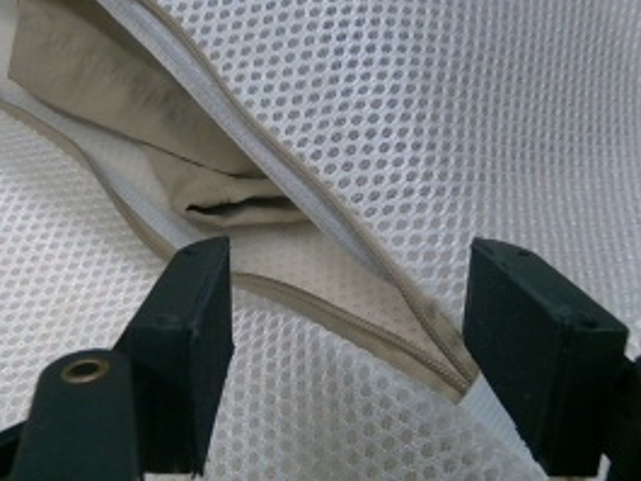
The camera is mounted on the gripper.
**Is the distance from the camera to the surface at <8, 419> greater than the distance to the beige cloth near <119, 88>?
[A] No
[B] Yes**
A

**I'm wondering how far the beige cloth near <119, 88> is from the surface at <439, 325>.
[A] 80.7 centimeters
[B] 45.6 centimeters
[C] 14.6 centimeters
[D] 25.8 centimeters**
C

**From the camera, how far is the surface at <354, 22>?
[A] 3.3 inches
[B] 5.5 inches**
B

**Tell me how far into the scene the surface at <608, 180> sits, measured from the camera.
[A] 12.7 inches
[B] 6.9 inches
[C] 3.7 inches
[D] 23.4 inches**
B

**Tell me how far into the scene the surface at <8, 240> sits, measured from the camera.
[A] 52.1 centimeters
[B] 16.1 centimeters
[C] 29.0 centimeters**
B

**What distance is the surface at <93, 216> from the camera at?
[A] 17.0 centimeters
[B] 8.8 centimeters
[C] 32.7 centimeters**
A

